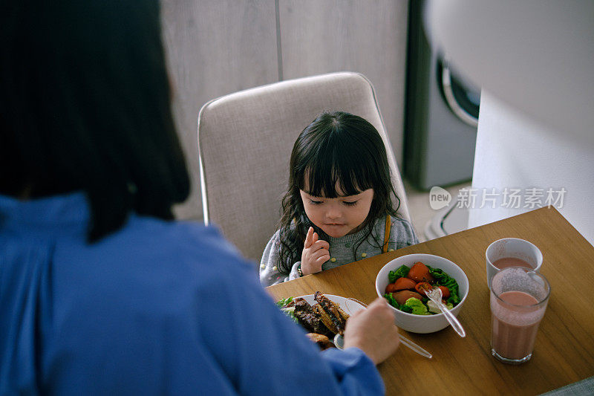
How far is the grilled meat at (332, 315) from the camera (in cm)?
95.8
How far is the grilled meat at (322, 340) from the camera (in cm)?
92.4
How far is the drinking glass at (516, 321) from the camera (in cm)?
85.2
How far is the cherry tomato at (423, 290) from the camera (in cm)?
97.1
